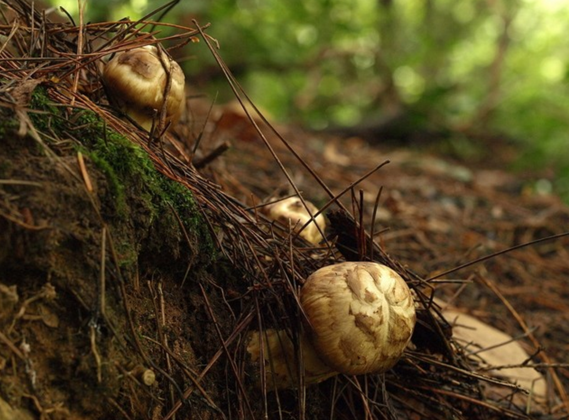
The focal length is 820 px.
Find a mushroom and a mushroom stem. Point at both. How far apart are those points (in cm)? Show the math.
Mushroom: at (342, 326), depth: about 40.1 cm
Mushroom stem: at (286, 359), depth: about 42.8 cm
Offset across the image: about 3.4 cm
Depth offset = 42.8 - 40.1 = 2.7 cm
Distance = sqrt(offset across the image^2 + depth offset^2) = sqrt(3.4^2 + 2.7^2) = 4.3 cm
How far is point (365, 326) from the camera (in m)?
0.400
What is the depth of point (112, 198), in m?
0.385
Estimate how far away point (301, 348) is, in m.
0.422
